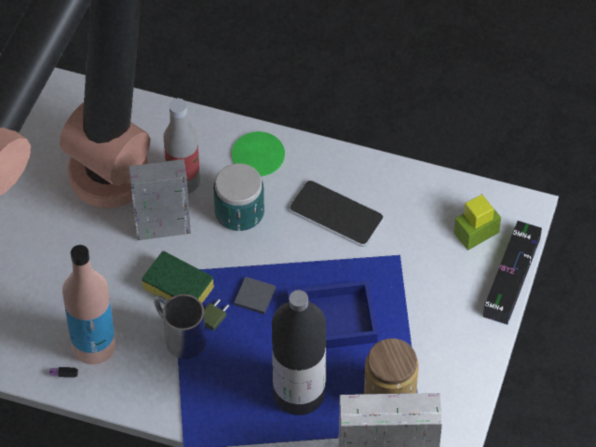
From where this photo was taken, how far away is the phone located at (336,213)? 420 cm
depth from camera for the jar located at (391,368) 388 cm
What's the depth of pixel (202,237) in this frame? 418 cm
please estimate depth for pixel (204,281) 409 cm
Find the distance between the bottle located at (299,355) and the camera. 381 cm
From the camera, how far is the plug located at (214,315)? 407 cm
If you measured straight from the plug located at (214,315) to the jar located at (391,368) with a ruler, what would you get? 36 cm
How far off is pixel (370,299) from whoever took this picture? 407 cm
